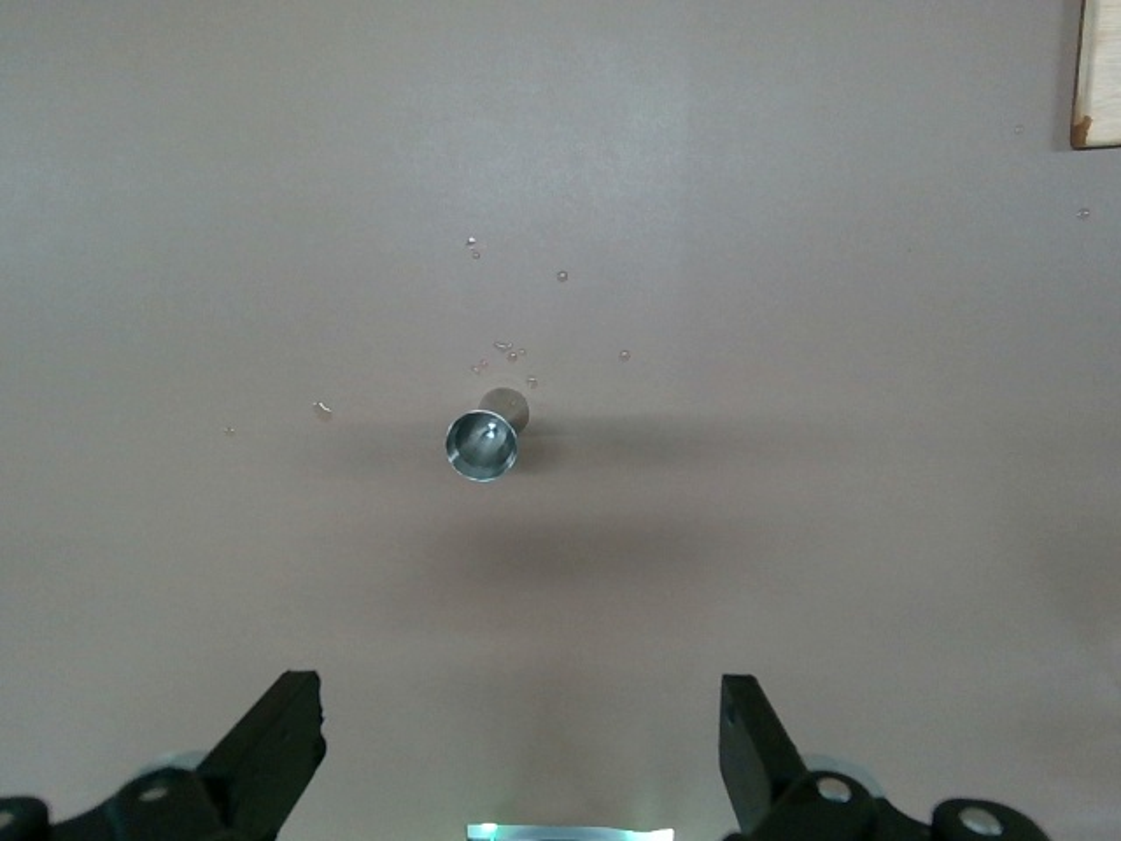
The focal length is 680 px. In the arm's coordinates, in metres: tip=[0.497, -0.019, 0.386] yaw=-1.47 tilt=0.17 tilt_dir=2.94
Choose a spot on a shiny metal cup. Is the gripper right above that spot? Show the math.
Shiny metal cup: at (480, 442)
Going straight down, the gripper lands at: (578, 383)
Error right in the picture ≈ -0.062 m
Error up in the picture ≈ -0.021 m
Picture right, in the arm's axes = (cos(yaw), sin(yaw)) = (cos(-1.47), sin(-1.47)) = (0.101, -0.995)
Picture up, in the arm's axes = (-sin(yaw), cos(yaw)) = (0.995, 0.101)
Move = error right × picture right + error up × picture up = -0.062 × (0.101, -0.995) + (-0.021) × (0.995, 0.101) = (-0.027, 0.060) m
New position = tip + move = (0.497, -0.019) + (-0.027, 0.060) = (0.470, 0.041) m
Distance to move = √((-0.027)² + 0.060²) = 0.066 m
Lined up (within 0.02 m)? 0.066 ≥ 0.02, so no
